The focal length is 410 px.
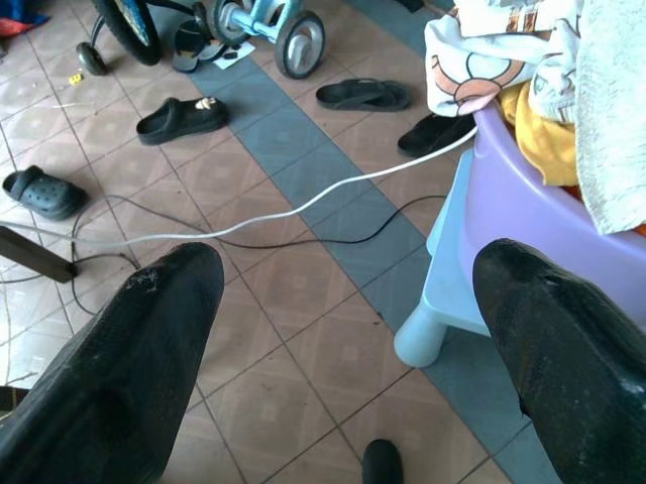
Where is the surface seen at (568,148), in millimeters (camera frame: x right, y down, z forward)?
(149, -57, 245)

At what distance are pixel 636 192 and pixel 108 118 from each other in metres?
1.275

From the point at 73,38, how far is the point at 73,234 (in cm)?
76.5

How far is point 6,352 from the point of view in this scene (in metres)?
0.898

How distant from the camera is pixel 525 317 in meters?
0.077

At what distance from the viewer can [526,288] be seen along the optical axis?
0.255 feet

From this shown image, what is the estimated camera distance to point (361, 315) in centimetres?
84.4

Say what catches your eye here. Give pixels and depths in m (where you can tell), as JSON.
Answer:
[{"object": "white cable", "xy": [304, 207]}, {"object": "lilac basin", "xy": [546, 217], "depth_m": 0.258}]

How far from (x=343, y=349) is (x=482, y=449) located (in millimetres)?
302

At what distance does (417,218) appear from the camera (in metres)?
0.907

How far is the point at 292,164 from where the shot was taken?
39.73 inches

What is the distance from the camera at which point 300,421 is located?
30.22 inches

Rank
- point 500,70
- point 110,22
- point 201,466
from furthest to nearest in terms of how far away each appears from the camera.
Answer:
point 110,22
point 201,466
point 500,70

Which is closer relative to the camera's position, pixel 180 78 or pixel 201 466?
pixel 201 466

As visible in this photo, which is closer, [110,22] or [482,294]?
[482,294]

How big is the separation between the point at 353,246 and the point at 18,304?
0.791 m

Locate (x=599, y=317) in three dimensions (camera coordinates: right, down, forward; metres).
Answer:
(0.043, 0.012, 0.064)

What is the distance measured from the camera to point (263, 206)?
3.187 feet
